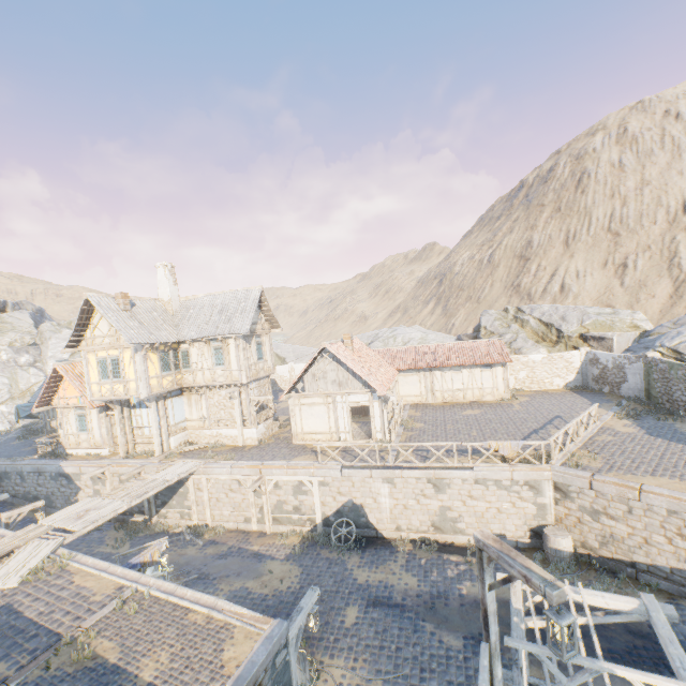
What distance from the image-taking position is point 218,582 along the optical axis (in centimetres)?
1430

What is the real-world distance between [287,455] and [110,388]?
11.0m

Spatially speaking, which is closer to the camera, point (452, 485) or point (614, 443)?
point (452, 485)

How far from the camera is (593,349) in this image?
27.0 metres

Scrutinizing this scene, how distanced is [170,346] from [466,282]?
62.9 meters

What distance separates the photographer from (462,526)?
50.0ft

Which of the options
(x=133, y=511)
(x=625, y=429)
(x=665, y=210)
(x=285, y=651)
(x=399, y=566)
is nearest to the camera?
(x=285, y=651)

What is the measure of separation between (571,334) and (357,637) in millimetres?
28556

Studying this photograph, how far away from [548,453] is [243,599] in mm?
14101

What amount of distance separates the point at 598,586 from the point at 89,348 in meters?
26.3

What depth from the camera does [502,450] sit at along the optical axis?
14.6 m

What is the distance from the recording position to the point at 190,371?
22.0 meters

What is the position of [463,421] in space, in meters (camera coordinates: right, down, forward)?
(7.72, 5.04, 21.95)

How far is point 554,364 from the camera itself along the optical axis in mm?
28078

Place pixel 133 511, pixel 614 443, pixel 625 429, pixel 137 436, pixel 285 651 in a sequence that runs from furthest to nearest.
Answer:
pixel 137 436 > pixel 133 511 > pixel 625 429 > pixel 614 443 > pixel 285 651

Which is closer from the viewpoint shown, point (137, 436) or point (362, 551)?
point (362, 551)

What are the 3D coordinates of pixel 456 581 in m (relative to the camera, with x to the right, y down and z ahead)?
(4.30, 9.08, 13.05)

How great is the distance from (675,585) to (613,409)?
11.7 meters

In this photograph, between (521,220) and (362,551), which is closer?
(362,551)

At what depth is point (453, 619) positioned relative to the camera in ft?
37.5

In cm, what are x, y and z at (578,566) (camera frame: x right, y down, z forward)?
(904, 859, 1318)

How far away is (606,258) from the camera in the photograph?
166 ft

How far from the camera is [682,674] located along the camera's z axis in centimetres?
626
